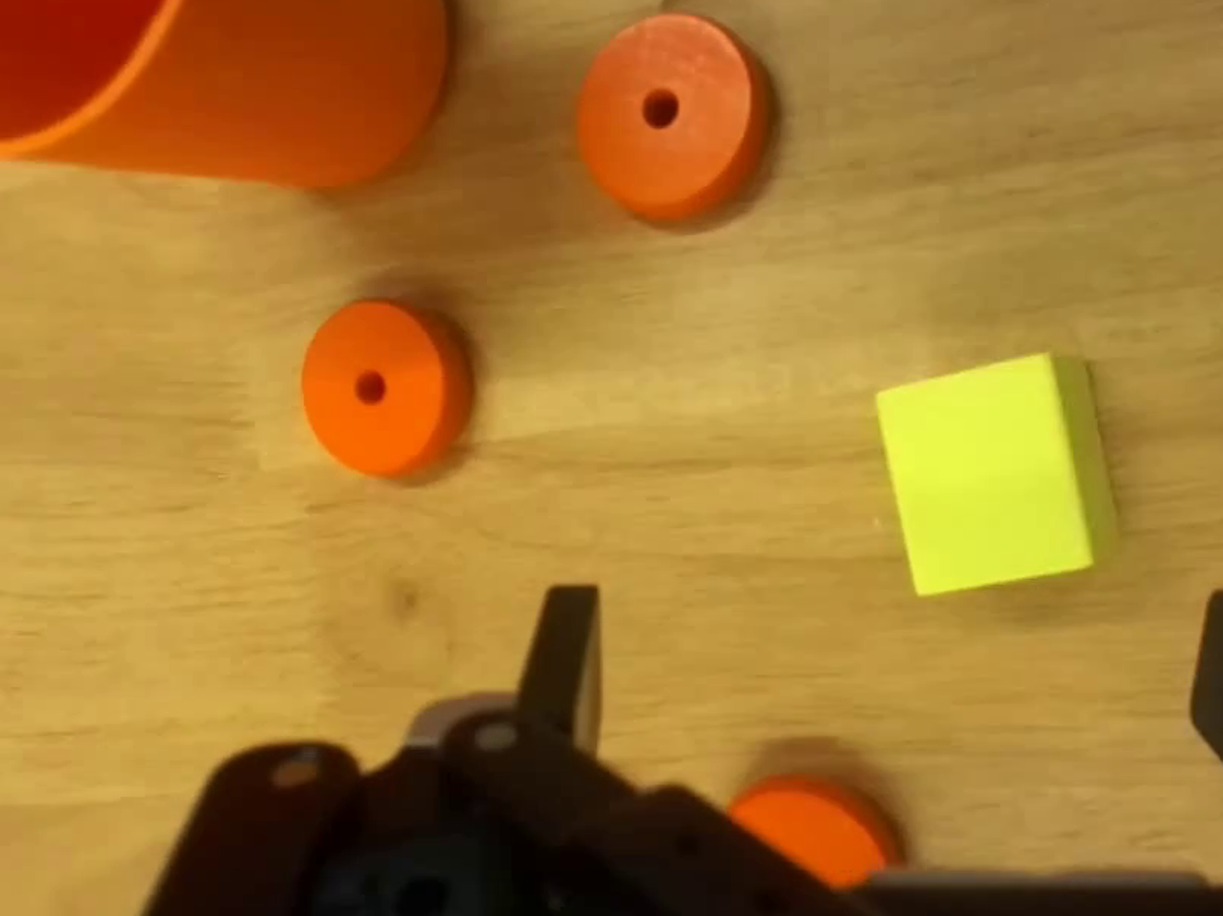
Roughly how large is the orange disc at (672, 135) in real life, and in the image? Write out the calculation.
Actual size ~ 3.7 cm
Edges: (672, 14), (672, 219)
Size in the image = 219 - 14 = 205 px
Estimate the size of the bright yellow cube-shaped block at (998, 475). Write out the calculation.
Actual size ~ 3.4 cm
Edges: (977, 368), (1020, 579)
Size in the image = sqrt((1020 - 977)**2 + (579 - 368)**2) = 215 px
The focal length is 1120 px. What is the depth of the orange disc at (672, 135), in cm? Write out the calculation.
Depth = focal length * actual size / size in the image = 1120 * 3.7 / 205 = 20.2 cm
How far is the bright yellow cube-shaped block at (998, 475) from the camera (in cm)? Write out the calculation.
Depth = focal length * actual size / size in the image = 1120 * 3.4 / 215 = 17.7 cm
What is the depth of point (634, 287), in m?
0.224
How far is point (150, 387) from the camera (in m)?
0.264
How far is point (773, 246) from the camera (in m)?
0.214
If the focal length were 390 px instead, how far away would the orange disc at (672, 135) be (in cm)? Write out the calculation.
Depth = focal length * actual size / size in the image = 390 * 3.7 / 205 = 7.0 cm
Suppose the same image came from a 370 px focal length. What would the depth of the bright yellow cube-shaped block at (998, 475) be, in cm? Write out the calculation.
Depth = focal length * actual size / size in the image = 370 * 3.4 / 215 = 5.9 cm
